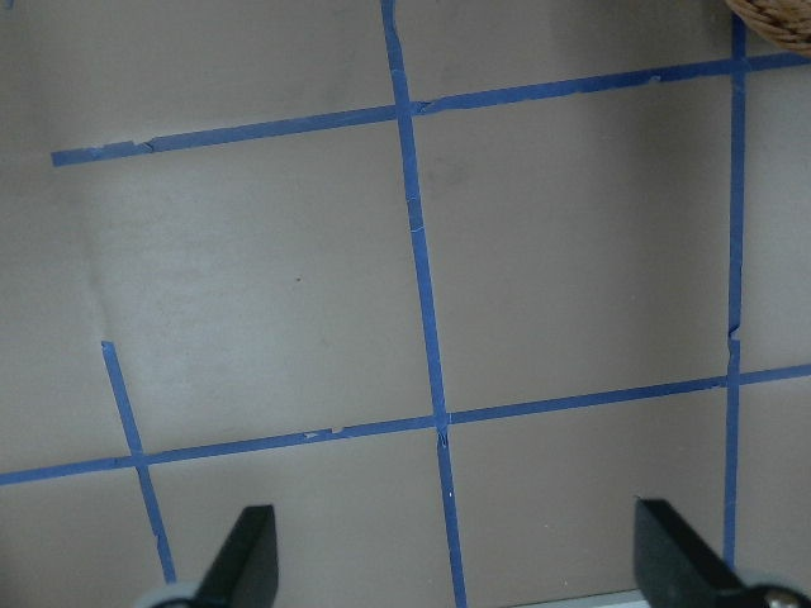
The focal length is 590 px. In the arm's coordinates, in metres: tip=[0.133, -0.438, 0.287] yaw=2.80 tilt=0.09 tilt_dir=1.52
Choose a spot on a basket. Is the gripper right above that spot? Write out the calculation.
Basket: at (781, 22)
Spot straight below the gripper: (414, 305)
Error right in the picture ≈ 0.211 m
Error up in the picture ≈ 0.176 m
Picture right, in the arm's axes = (cos(yaw), sin(yaw)) = (cos(2.80), sin(2.80)) = (-0.942, 0.335)
Picture up, in the arm's axes = (-sin(yaw), cos(yaw)) = (-0.335, -0.942)
Move = error right × picture right + error up × picture up = 0.211 × (-0.942, 0.335) + 0.176 × (-0.335, -0.942) = (-0.258, -0.095) m
Target = tip + move = (0.133, -0.438) + (-0.258, -0.095) = (-0.125, -0.533) m
Length of the move = √((-0.258)² + (-0.095)²) = 0.275 m
Lined up (within 0.02 m)? 0.275 ≥ 0.02, so no
